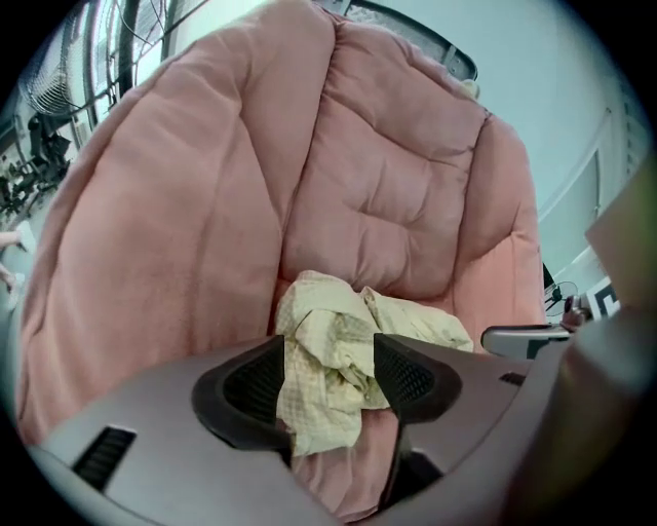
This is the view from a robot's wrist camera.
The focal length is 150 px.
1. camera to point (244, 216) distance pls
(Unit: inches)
4.6 in
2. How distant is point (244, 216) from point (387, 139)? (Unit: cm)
26.0 cm
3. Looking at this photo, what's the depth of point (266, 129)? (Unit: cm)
12.1 cm
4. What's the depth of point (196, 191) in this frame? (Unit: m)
0.076 m
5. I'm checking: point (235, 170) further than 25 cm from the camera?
No
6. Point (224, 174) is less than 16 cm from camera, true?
Yes
